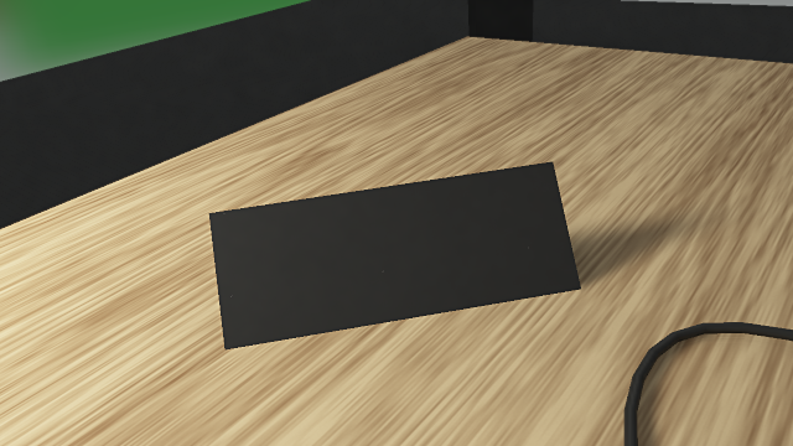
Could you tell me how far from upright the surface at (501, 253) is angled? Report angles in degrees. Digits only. 40
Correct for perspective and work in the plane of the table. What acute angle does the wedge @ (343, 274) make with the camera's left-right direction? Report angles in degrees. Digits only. 9
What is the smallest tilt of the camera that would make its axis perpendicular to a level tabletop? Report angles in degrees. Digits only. 60
